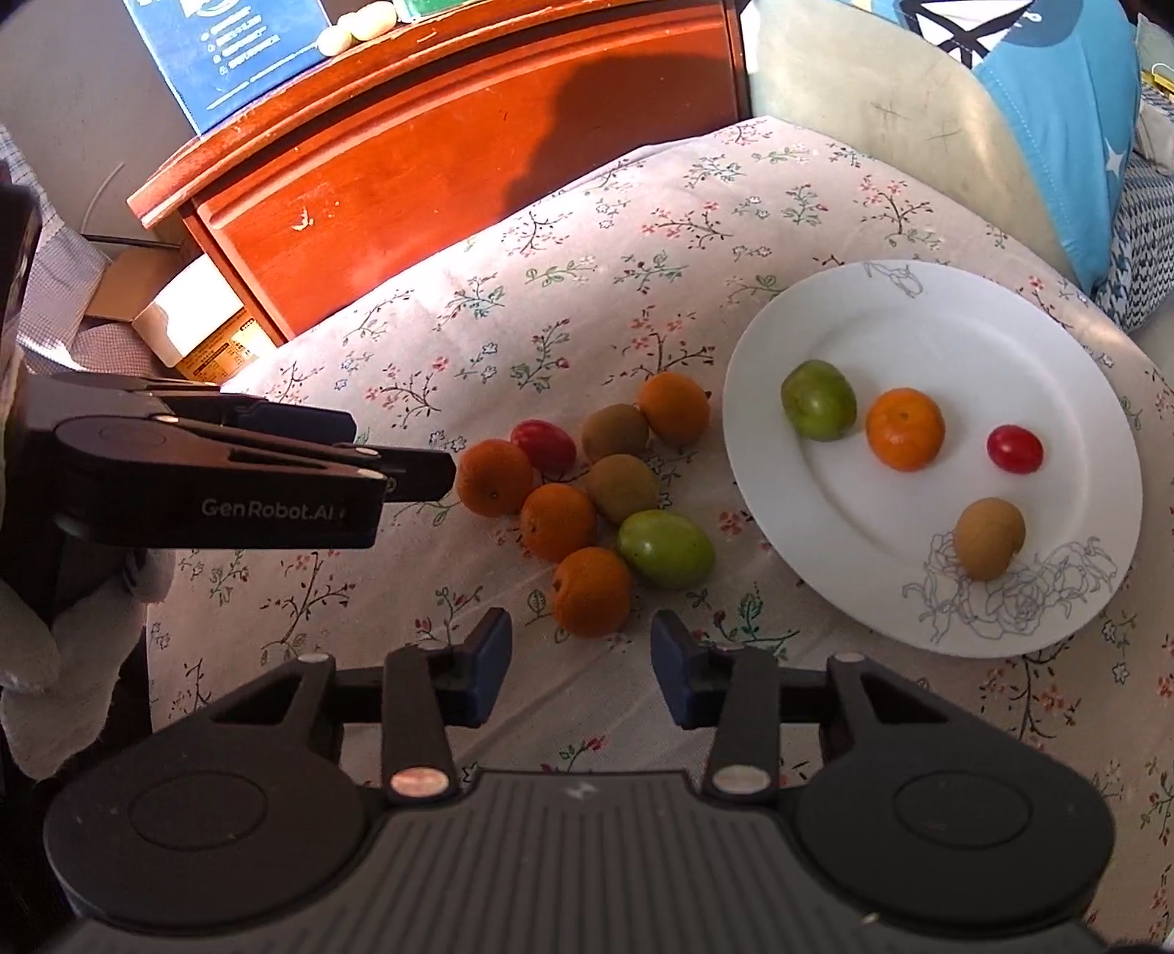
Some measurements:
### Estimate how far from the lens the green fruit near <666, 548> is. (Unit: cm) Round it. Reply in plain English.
Looking through the camera, the green fruit near <666, 548> is about 18 centimetres away.

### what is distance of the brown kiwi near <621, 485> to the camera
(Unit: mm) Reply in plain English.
The camera is separated from the brown kiwi near <621, 485> by 202 millimetres.

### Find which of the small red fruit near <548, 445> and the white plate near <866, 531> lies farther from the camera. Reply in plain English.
Ranking the small red fruit near <548, 445> and the white plate near <866, 531> by depth, the farther comes out as the small red fruit.

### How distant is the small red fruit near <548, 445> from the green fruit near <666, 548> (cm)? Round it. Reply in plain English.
The distance separating the green fruit near <666, 548> and the small red fruit near <548, 445> is roughly 7 centimetres.

